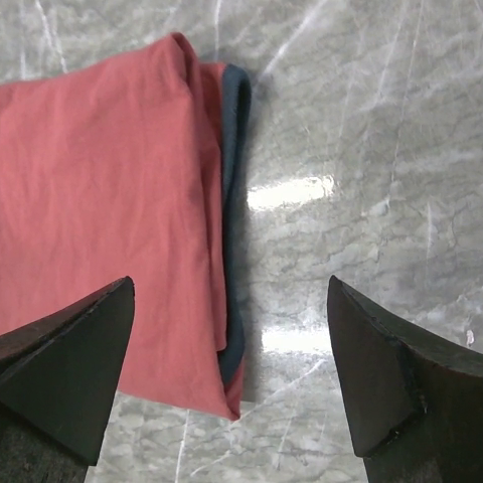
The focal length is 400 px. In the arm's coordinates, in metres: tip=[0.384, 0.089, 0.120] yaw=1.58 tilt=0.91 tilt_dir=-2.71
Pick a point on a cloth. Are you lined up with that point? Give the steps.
Cloth: pixel (92, 165)
Spot straight below the gripper: (316, 258)
Offset right in the image ≈ -0.151 m
Offset up in the image ≈ 0.061 m
Image right, in the arm's axes = (cos(yaw), sin(yaw)) = (cos(1.58), sin(1.58)) = (-0.009, 1.000)
Image up, in the arm's axes = (-sin(yaw), cos(yaw)) = (-1.000, -0.009)
Move = offset right · image right + offset up · image up = -0.151 · (-0.009, 1.000) + 0.061 · (-1.000, -0.009) = (-0.060, -0.152) m
Goal = tip + move = (0.384, 0.089) + (-0.060, -0.152) = (0.324, -0.063) m
Distance to move = √((-0.060)² + (-0.152)²) = 0.163 m
Lined up (within 0.02 m)? 0.163 ≥ 0.02, so no
